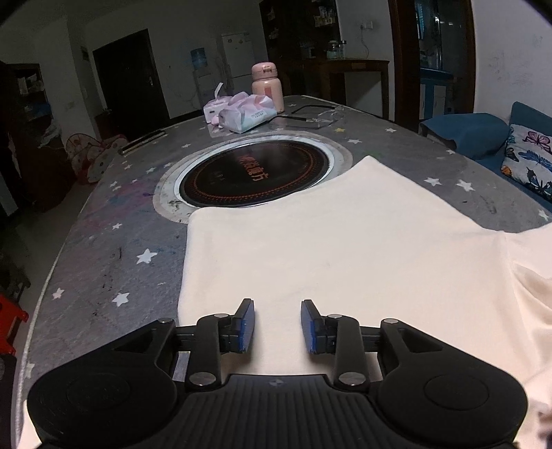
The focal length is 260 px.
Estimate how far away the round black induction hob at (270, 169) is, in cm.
39.7
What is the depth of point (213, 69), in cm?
359.2
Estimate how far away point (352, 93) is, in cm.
248.2
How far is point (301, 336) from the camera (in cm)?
15.1
